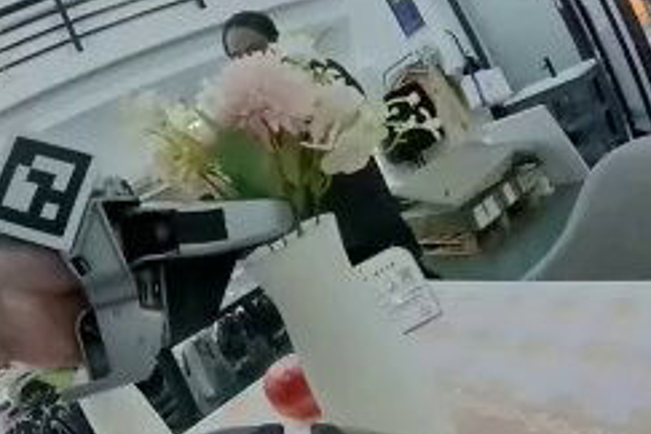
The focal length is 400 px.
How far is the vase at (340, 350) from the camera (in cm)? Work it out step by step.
True size ≈ 7.6 cm
Edge pixels: (303, 370), (391, 324)
Size in pixels = √((391 - 303)² + (370 - 324)²) = 99 px
Depth = focal length × true size / size in pixels = 400 × 7.6 / 99 = 30.7 cm
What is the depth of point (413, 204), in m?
2.758
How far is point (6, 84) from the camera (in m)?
3.117
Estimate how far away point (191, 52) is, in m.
3.521
